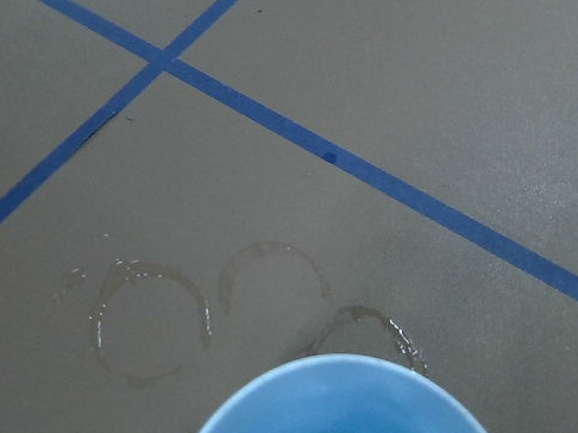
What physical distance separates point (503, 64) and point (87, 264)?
0.222 m

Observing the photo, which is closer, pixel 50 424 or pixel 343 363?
pixel 343 363

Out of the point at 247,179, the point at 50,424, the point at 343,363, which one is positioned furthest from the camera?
the point at 247,179

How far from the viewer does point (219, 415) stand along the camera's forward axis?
13.0 cm

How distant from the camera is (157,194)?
24.9 centimetres

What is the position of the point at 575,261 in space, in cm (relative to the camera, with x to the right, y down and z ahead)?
(11.9, 1.9, 22.7)

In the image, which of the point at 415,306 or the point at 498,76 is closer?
the point at 415,306

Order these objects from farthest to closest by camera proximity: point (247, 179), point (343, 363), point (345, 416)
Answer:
point (247, 179)
point (345, 416)
point (343, 363)

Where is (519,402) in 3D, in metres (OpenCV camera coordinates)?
(0.085, 0.069, 0.203)

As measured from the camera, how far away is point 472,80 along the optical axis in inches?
10.72

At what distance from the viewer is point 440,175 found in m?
0.248

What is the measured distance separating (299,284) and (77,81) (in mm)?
158

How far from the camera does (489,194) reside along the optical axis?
24.3 centimetres

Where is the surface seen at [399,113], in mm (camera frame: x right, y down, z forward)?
(53, -50, 265)

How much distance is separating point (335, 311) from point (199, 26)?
0.173m

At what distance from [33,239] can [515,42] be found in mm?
254

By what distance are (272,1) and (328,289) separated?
0.557 feet

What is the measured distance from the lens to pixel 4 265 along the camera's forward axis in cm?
23.5

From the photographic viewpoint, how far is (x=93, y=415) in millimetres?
206

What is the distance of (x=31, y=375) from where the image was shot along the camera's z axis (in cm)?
21.4

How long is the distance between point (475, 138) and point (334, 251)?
0.291 feet

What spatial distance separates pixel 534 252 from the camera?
0.229 metres

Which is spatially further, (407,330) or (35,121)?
(35,121)
